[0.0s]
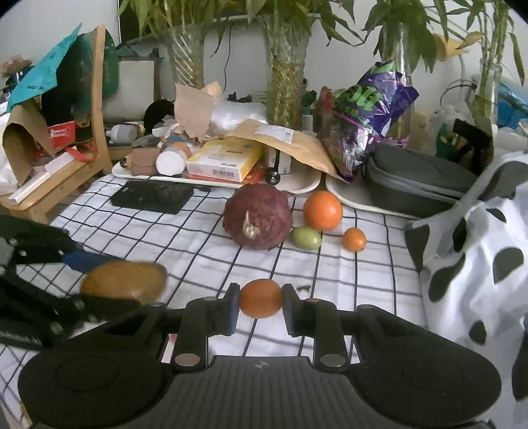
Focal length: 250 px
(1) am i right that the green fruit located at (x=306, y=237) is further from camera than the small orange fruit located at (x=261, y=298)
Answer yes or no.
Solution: Yes
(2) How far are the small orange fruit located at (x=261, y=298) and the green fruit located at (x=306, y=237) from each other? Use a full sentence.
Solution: A straight line from the small orange fruit located at (x=261, y=298) to the green fruit located at (x=306, y=237) would be 16.4 centimetres long.
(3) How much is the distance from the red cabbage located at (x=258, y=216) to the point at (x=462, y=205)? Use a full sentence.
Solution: The point at (x=462, y=205) lies at a distance from the red cabbage located at (x=258, y=216) of about 26.2 centimetres.
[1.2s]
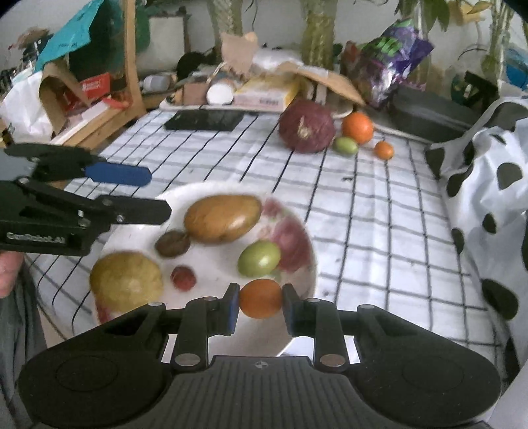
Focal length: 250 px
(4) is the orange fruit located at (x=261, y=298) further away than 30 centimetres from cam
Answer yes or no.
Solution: No
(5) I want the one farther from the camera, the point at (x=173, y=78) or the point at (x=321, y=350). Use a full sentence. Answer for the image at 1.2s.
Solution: Seen from the camera, of the point at (x=173, y=78) and the point at (x=321, y=350) the further one is the point at (x=173, y=78).
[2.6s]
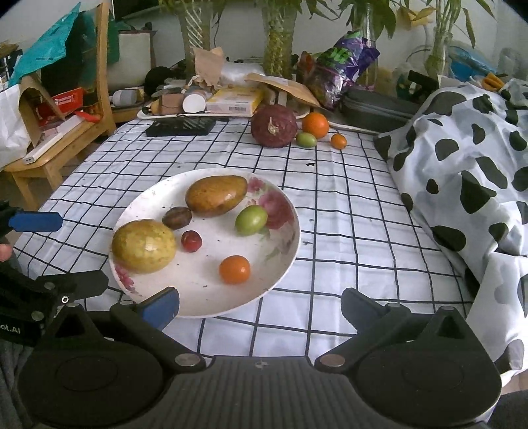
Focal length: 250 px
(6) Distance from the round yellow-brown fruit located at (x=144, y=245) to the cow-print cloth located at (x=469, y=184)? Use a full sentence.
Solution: Measured point to point, the cow-print cloth located at (x=469, y=184) and the round yellow-brown fruit located at (x=144, y=245) are 38.4 centimetres apart.
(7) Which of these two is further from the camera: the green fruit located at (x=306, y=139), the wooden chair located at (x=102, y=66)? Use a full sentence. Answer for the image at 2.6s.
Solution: Given the green fruit located at (x=306, y=139) and the wooden chair located at (x=102, y=66), the farther one from the lens is the wooden chair.
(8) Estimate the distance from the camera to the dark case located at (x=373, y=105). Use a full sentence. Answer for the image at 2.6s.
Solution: Along the camera's viewing axis, the dark case located at (x=373, y=105) is 40.6 centimetres out.
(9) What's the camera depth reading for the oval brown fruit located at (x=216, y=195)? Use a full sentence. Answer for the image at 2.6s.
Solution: From the look of it, the oval brown fruit located at (x=216, y=195) is 26.7 centimetres from the camera.
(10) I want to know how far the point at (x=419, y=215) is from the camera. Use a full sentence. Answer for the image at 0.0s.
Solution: The range from the camera to the point at (x=419, y=215) is 30.0 centimetres.
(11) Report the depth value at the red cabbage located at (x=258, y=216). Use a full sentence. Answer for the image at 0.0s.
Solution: The red cabbage located at (x=258, y=216) has a depth from the camera of 25.2 centimetres.
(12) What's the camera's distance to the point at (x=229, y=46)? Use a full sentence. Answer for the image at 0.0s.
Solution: The point at (x=229, y=46) lies at roughly 81.6 centimetres from the camera.
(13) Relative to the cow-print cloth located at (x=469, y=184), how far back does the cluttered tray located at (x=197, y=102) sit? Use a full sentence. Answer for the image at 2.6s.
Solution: Relative to the cow-print cloth located at (x=469, y=184), the cluttered tray located at (x=197, y=102) is further back by 25.2 centimetres.
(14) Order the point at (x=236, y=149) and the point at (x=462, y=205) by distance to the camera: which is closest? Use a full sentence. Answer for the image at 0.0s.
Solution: Looking at the point at (x=236, y=149) and the point at (x=462, y=205), the camera sits closer to the point at (x=462, y=205).
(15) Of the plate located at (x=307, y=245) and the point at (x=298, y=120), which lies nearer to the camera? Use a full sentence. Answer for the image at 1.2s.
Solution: Of the plate located at (x=307, y=245) and the point at (x=298, y=120), the one in front from the camera's view is the plate located at (x=307, y=245).
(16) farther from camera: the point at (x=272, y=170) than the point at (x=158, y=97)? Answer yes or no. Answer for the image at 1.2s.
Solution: No
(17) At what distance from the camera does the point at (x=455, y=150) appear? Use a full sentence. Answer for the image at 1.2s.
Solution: The camera depth at the point at (x=455, y=150) is 28.4 centimetres.
